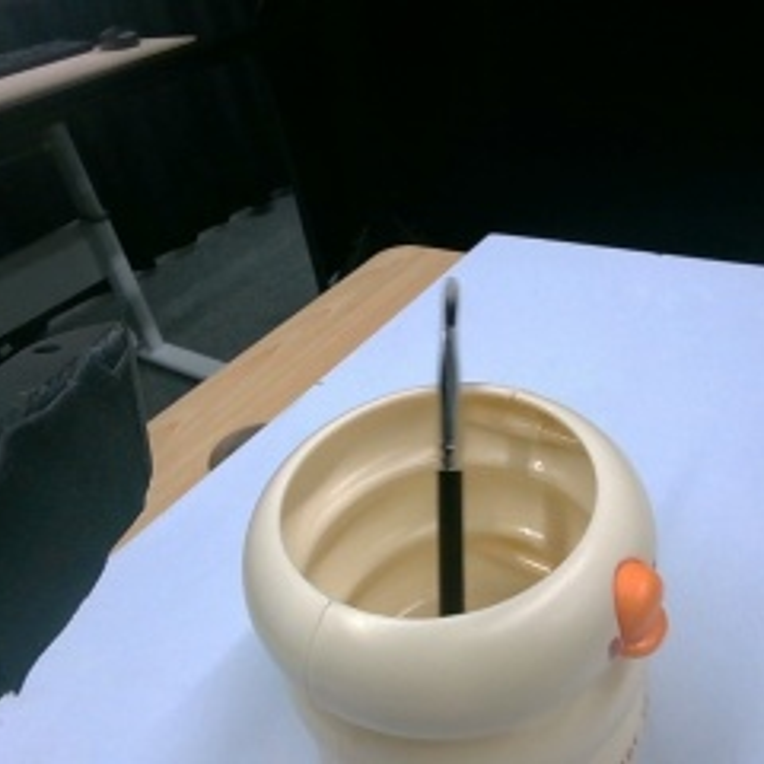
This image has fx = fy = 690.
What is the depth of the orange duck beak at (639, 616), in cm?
15.1
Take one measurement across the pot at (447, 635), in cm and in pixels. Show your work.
Real size ≈ 8.6 cm
Opposite edges: (243, 574), (612, 574)
Size in the image = 612 - 243 = 369 px
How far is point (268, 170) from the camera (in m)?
2.554
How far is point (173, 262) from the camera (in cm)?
231.3
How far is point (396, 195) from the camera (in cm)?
138.6
